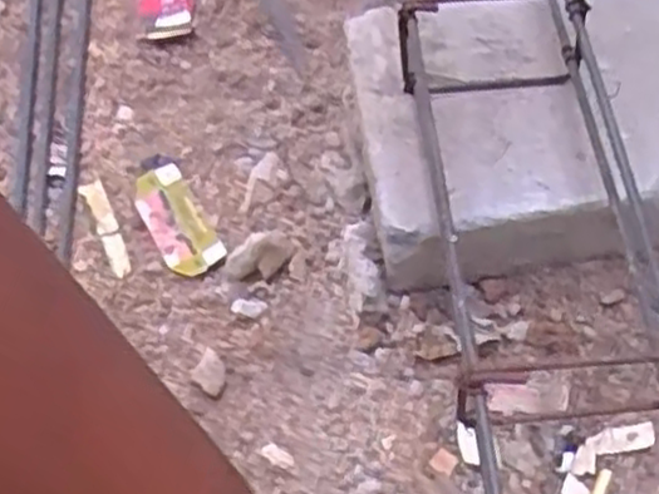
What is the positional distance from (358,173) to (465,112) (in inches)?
3.97

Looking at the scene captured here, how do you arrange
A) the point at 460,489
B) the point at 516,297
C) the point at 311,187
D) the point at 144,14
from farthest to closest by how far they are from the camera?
the point at 144,14
the point at 311,187
the point at 516,297
the point at 460,489

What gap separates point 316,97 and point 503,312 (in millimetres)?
236

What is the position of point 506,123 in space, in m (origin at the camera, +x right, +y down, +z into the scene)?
(0.117, -0.081, 0.611)

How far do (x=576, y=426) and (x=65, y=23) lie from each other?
20.90 inches

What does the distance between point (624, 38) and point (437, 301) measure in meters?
0.217

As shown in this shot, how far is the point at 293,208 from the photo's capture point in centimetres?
67.9

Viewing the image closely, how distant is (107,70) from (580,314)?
0.422 meters

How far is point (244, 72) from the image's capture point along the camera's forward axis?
75.7cm

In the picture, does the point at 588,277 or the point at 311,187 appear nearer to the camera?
the point at 588,277

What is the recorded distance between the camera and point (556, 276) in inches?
24.26

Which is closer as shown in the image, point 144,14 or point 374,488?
point 374,488

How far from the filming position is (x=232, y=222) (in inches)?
27.06

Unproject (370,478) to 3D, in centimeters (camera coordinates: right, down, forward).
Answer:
(2.5, 14.3, 56.5)

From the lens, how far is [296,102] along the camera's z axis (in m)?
0.734

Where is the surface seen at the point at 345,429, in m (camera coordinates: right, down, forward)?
(0.010, 0.116, 0.588)

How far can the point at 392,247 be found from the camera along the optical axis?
591 mm

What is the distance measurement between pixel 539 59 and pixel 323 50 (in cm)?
20.6

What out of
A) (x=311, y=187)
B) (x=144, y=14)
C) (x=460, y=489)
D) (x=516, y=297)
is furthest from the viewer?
(x=144, y=14)

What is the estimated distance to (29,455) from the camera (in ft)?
0.673

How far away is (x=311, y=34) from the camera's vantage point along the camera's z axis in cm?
76.4

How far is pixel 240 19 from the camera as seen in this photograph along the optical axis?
0.780 meters

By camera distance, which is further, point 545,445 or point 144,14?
point 144,14
